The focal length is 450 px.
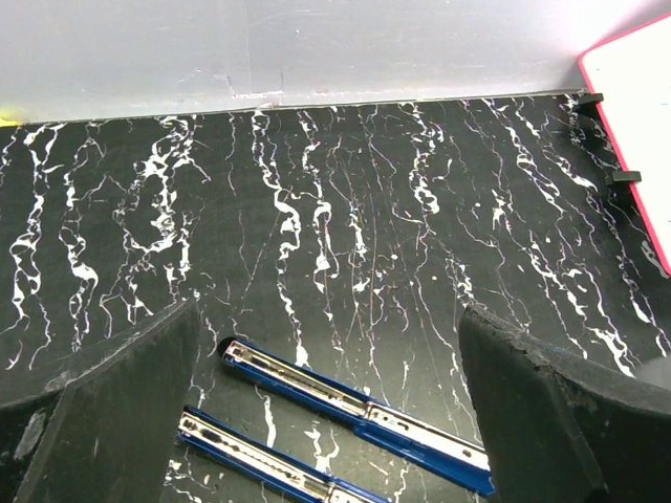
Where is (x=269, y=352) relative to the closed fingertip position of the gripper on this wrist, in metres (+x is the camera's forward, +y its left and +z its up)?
(0.254, 0.055, -0.071)

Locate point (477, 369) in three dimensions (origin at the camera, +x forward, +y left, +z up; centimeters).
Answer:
(12.9, -4.1, -3.4)

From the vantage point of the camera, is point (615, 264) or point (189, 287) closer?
point (189, 287)

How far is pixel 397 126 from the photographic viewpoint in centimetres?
62.3

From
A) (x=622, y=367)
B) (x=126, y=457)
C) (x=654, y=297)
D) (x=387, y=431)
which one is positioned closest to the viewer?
(x=126, y=457)

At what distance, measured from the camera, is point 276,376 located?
0.39 m

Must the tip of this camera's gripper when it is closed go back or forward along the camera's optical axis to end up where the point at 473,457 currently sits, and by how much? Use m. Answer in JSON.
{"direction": "forward", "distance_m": 0.218}

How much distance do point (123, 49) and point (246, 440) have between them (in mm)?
473

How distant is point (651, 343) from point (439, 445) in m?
0.27

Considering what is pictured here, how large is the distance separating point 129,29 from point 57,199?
0.21m

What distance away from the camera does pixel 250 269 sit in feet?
1.57

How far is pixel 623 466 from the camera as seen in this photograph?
0.06 meters

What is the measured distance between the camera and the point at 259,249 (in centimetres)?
49.3

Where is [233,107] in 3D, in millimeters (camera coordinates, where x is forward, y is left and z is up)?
(622, 140, 198)

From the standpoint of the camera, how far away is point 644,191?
0.52 meters

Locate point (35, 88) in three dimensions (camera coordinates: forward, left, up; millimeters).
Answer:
(560, 375, 204)

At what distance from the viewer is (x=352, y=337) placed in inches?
17.50

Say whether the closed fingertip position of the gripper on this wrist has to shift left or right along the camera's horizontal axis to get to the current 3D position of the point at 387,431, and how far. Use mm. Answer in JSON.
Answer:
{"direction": "right", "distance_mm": 46}

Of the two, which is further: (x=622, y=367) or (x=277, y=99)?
(x=277, y=99)

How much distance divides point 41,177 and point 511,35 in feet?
2.07

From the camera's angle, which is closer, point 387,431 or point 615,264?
point 387,431

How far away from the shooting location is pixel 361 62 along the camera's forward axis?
61.7 centimetres

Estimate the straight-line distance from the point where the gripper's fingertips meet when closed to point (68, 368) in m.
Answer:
0.08

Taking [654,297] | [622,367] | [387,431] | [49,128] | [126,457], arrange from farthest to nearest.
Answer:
[49,128]
[654,297]
[622,367]
[387,431]
[126,457]

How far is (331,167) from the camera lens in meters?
0.57

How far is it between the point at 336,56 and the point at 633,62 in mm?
412

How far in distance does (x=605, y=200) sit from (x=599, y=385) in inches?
23.09
